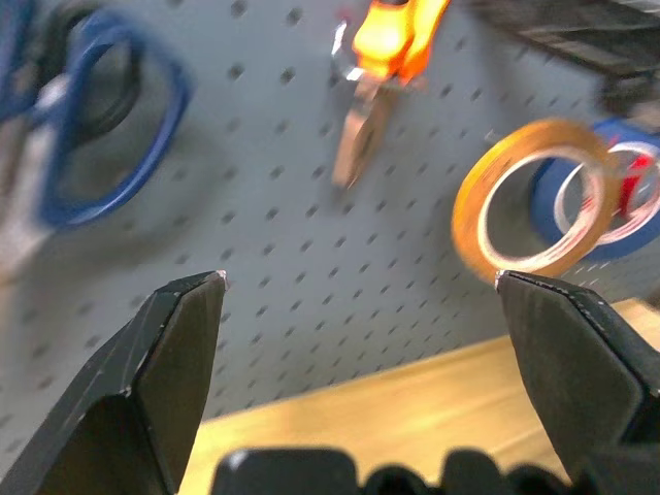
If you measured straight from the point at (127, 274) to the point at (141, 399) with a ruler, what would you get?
7 inches
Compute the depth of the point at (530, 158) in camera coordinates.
9 inches
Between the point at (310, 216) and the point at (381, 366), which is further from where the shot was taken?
The point at (381, 366)
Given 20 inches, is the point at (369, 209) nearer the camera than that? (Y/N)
Y
